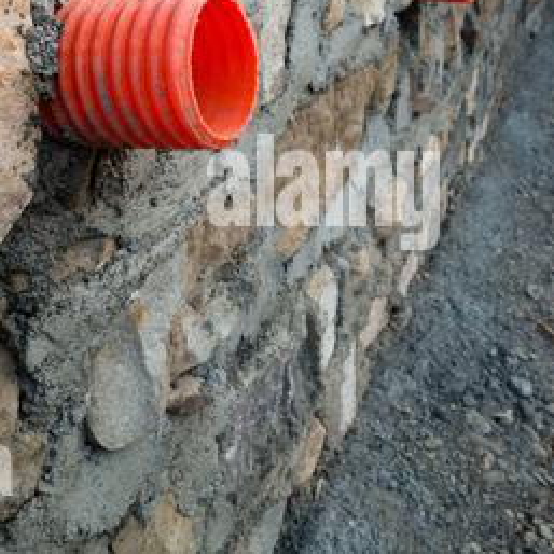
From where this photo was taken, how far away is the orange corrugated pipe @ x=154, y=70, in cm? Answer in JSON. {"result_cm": 65.4}
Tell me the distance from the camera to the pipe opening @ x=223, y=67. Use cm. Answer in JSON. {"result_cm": 73.3}
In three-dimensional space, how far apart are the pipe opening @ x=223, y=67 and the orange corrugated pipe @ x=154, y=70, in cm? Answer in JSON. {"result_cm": 8.8}
